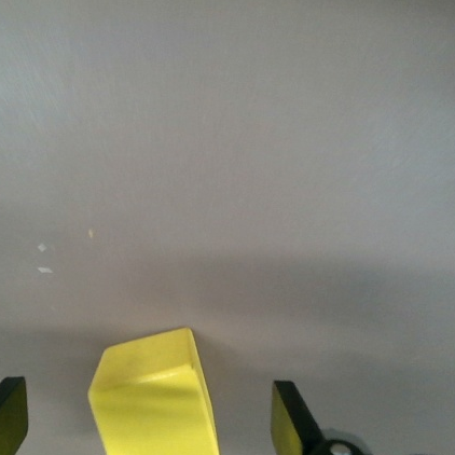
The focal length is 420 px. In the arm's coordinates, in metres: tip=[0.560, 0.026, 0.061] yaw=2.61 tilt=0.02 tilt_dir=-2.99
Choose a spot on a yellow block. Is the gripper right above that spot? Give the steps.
Yellow block: at (153, 404)
Going straight down, the gripper lands at: (154, 372)
Gap right in the image ≈ 0.000 m
Gap up in the image ≈ -0.013 m
Image right, in the arm's axes = (cos(yaw), sin(yaw)) = (cos(2.61), sin(2.61)) = (-0.862, 0.507)
Image up, in the arm's axes = (-sin(yaw), cos(yaw)) = (-0.507, -0.862)
Move = gap right * image right + gap up * image up = 0.000 * (-0.862, 0.507) + (-0.013) * (-0.507, -0.862) = (0.007, 0.011) m
New position = tip + move = (0.560, 0.026) + (0.007, 0.011) = (0.567, 0.037) m
Length of the move = sqrt(0.007^2 + 0.011^2) = 0.013 m
Lined up (within 0.02 m)? 0.013 < 0.02, so yes
